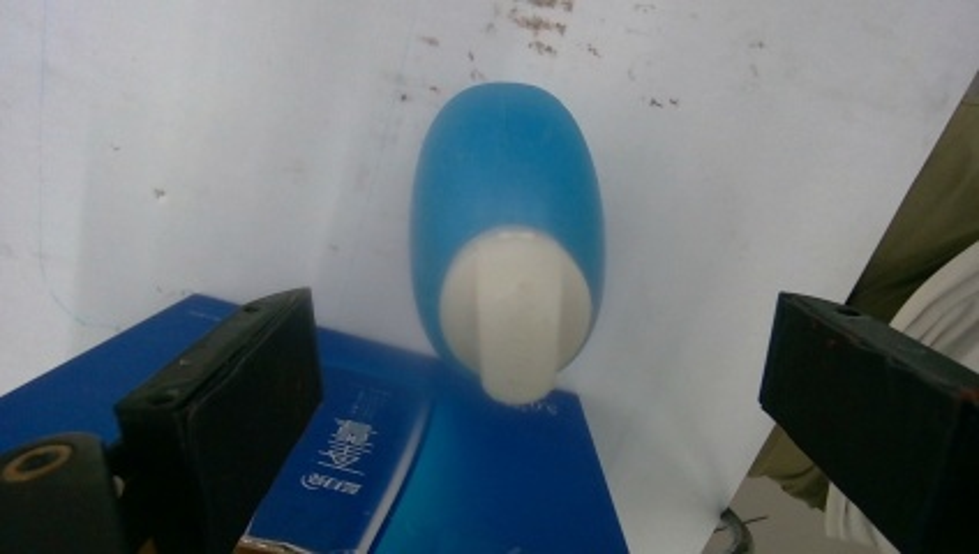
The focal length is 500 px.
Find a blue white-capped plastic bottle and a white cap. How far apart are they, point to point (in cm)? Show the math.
Blue white-capped plastic bottle: at (509, 241), depth ≈ 10.6 cm
White cap: at (516, 303), depth ≈ 9.9 cm
Difference in the image plane ≈ 1.3 cm
Depth difference = 10.6 - 9.9 = 0.7 cm
Distance = √(difference in the image plane² + depth difference²) = √(1.3² + 0.7²) = 1.5 cm
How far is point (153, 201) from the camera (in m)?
0.29
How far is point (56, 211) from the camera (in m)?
0.29
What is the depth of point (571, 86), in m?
0.27
